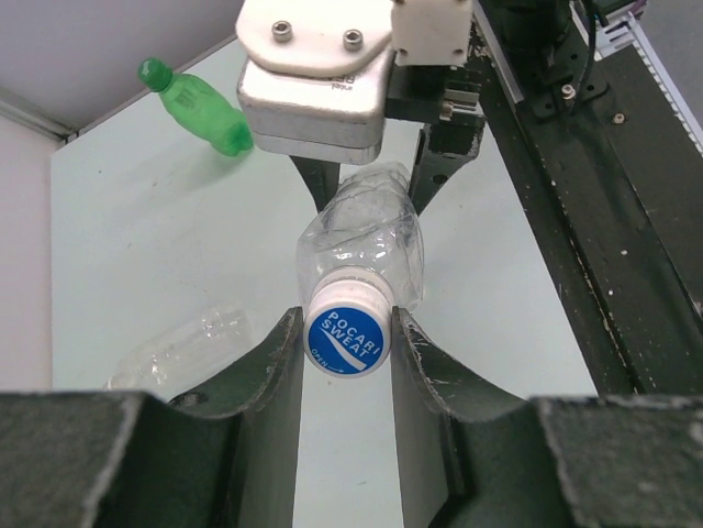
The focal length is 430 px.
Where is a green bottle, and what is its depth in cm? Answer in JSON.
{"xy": [196, 105], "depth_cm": 49.5}
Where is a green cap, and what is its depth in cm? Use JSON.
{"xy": [155, 74], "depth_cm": 45.0}
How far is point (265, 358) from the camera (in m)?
0.10
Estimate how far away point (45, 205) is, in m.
0.74
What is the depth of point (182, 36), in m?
0.69
